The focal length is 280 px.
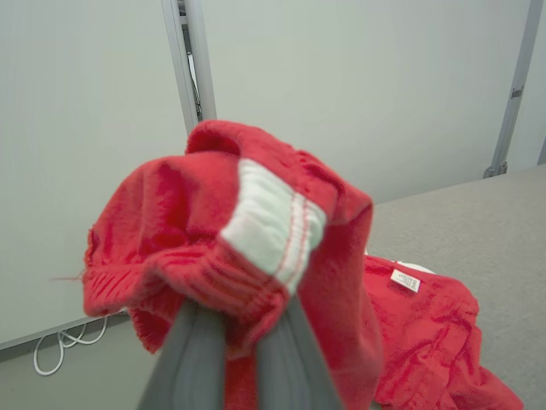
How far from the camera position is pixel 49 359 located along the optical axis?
67.9 cm

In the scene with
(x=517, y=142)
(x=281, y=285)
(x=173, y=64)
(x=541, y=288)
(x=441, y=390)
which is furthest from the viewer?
(x=517, y=142)

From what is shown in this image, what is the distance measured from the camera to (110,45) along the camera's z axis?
506 millimetres

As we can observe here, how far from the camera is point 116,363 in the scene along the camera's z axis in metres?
0.675

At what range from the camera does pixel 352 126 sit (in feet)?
2.661

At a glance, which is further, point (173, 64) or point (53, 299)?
point (53, 299)

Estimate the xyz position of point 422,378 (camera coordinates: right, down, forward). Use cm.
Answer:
(12.6, 14.7, 24.4)

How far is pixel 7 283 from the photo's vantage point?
0.584 meters

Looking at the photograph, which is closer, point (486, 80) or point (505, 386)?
point (505, 386)

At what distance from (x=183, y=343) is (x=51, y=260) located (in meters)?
0.762

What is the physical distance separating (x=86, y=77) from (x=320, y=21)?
532 millimetres

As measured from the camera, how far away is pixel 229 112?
0.658 metres

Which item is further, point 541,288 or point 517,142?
point 517,142

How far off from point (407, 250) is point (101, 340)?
31.95 inches

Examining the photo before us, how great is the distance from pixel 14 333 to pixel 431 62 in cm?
136.3

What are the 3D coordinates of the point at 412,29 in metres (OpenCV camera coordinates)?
(0.367, -0.466, 0.754)

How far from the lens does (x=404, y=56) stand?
780 millimetres

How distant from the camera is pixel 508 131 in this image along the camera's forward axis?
3.552 ft

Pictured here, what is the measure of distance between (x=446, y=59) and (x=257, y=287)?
3.362 ft

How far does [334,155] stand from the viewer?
0.830 metres

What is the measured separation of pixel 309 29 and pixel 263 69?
140 mm

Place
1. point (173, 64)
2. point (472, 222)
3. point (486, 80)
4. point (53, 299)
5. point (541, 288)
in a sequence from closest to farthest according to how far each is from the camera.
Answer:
point (541, 288) < point (472, 222) < point (173, 64) < point (53, 299) < point (486, 80)

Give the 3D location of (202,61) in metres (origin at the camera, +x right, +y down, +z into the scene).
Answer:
(-0.154, -0.316, 0.590)
